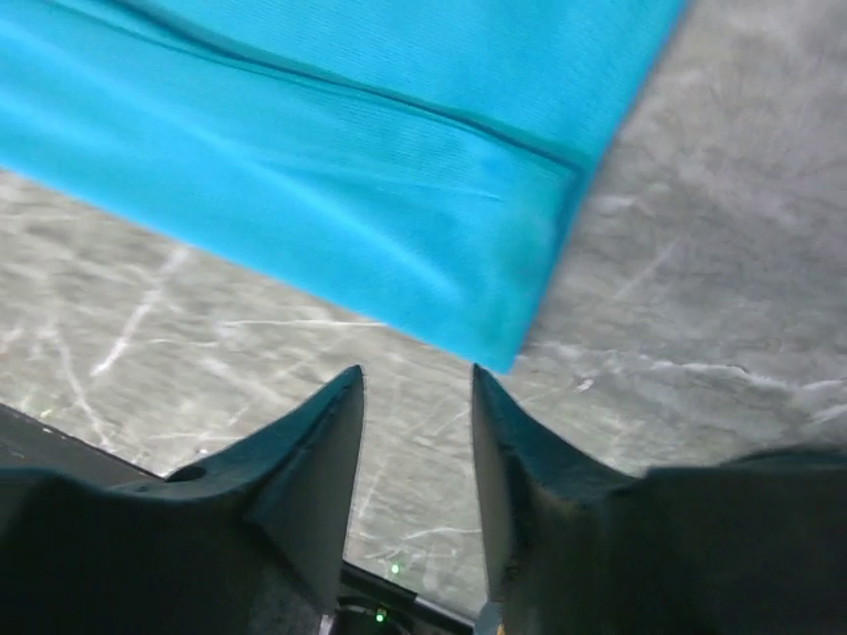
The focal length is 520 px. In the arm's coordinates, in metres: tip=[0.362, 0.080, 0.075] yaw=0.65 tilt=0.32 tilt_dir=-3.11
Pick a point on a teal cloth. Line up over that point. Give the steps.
Teal cloth: at (387, 155)
Going straight down, the gripper lands at: (462, 267)
Offset right in the image ~ -0.027 m
Offset up in the image ~ 0.041 m
Image right, in the arm's axes = (cos(yaw), sin(yaw)) = (cos(0.65), sin(0.65)) = (0.796, 0.605)
Image up, in the arm's axes = (-sin(yaw), cos(yaw)) = (-0.605, 0.796)
Move = offset right * image right + offset up * image up = -0.027 * (0.796, 0.605) + 0.041 * (-0.605, 0.796) = (-0.046, 0.016) m
Target = tip + move = (0.362, 0.080) + (-0.046, 0.016) = (0.316, 0.096) m
Distance to move = sqrt((-0.046)**2 + 0.016**2) = 0.049 m
Already lined up (within 0.02 m)? 0.049 >= 0.02, so no
